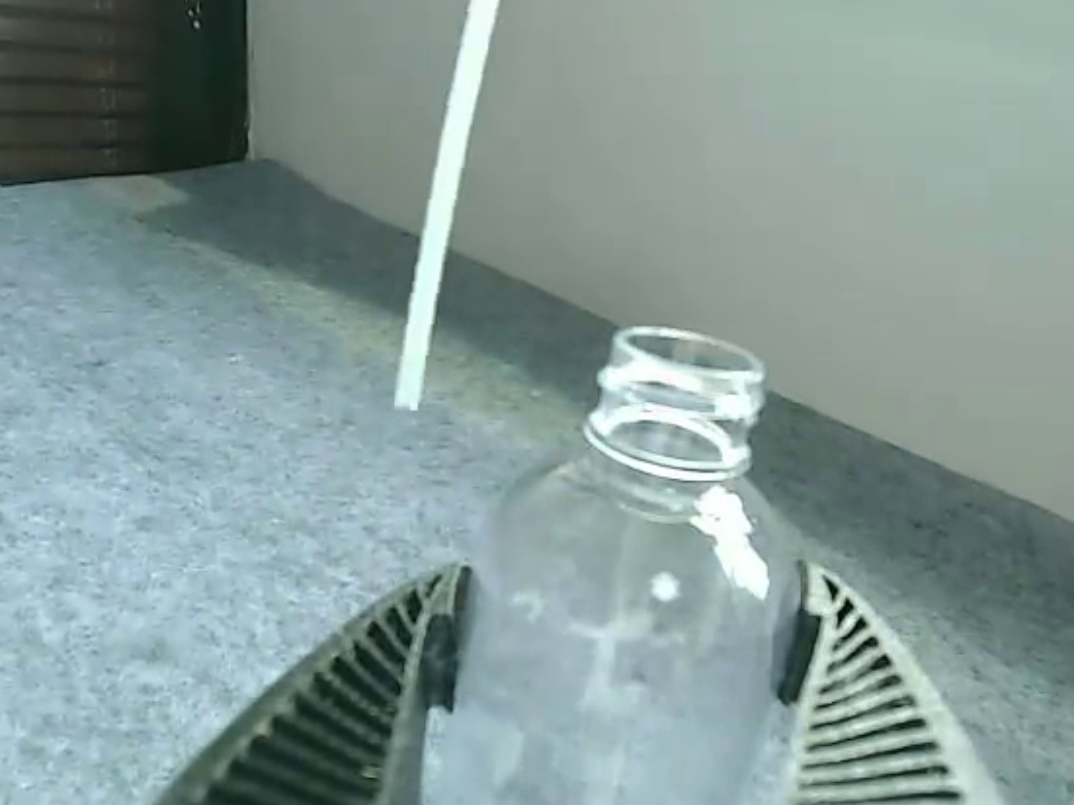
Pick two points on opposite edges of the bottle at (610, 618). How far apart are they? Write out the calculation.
Actual span ≈ 4.2 cm
Edge pixels: (469, 593), (784, 649)
Span in pixels = √((784 - 469)² + (649 - 593)²) = 320 px
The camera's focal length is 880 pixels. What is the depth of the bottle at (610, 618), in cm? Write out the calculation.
Depth = focal length · actual span / span in pixels = 880 · 4.2 / 320 = 11.6 cm
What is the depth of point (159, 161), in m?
0.658
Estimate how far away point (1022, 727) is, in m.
0.306
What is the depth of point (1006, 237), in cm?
41.2
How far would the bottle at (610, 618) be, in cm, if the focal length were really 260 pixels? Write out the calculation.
Depth = focal length · actual span / span in pixels = 260 · 4.2 / 320 = 3.4 cm
